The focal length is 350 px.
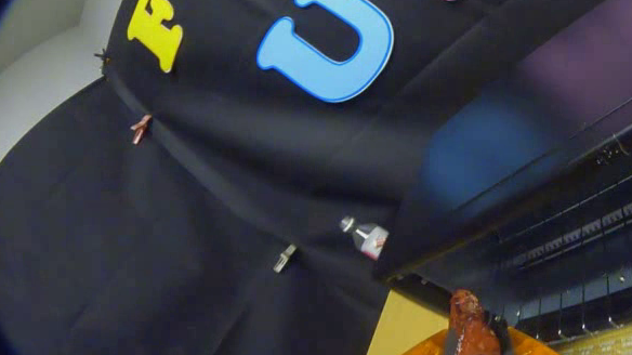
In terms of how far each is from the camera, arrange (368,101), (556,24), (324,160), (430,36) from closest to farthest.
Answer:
1. (556,24)
2. (430,36)
3. (368,101)
4. (324,160)

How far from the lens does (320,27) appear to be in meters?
0.738

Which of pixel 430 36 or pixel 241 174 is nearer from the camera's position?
pixel 430 36

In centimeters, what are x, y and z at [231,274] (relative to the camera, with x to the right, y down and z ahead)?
(-29.7, 33.5, 108.9)

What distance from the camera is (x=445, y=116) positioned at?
0.728 metres

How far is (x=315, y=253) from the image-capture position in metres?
1.150

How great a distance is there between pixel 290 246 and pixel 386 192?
0.432 metres

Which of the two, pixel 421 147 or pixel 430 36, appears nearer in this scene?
pixel 430 36

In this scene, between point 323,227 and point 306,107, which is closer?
point 306,107

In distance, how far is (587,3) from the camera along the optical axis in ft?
1.404

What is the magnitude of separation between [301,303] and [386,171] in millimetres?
568

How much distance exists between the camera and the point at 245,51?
2.848 ft

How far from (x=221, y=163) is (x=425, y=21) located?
79.6 cm

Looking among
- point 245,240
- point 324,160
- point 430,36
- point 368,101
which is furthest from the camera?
point 245,240

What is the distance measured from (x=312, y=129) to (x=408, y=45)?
350mm

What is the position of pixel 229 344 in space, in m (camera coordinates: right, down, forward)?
(-0.320, 0.549, 0.961)

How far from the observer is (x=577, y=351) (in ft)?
0.719

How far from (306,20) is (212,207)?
2.450 ft

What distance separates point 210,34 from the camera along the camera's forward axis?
0.884 meters

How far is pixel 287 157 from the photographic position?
1.009 metres

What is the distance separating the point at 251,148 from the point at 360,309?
67.7cm

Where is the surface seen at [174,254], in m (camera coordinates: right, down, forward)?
(-0.485, 0.261, 1.066)

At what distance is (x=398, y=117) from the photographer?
0.785m
